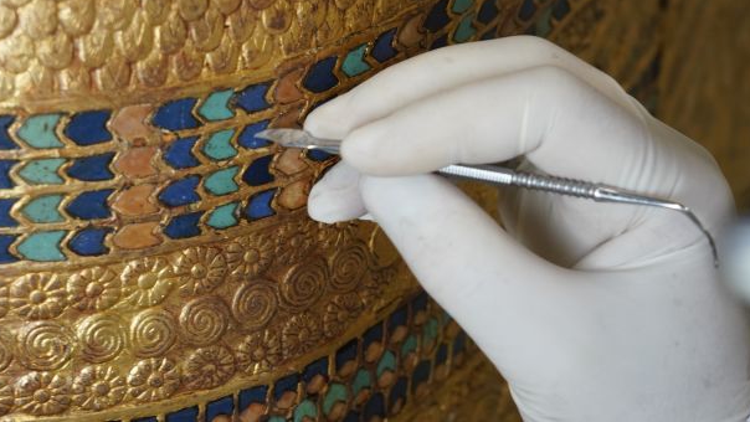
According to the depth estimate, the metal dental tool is 27.0 in from the camera.
